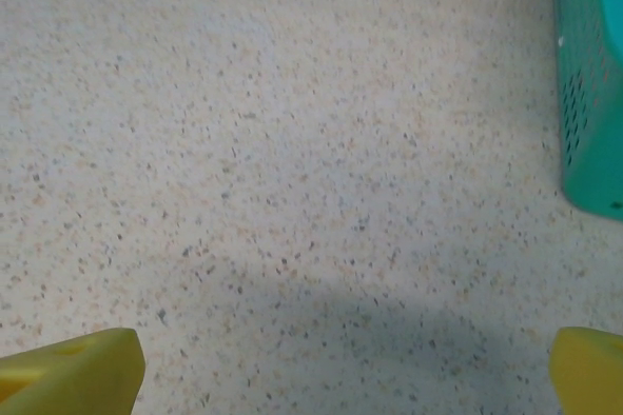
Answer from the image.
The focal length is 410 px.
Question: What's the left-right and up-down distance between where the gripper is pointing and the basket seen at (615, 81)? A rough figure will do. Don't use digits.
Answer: right by eleven centimetres / up by four centimetres

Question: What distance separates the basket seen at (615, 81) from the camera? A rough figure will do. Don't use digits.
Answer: sixteen centimetres

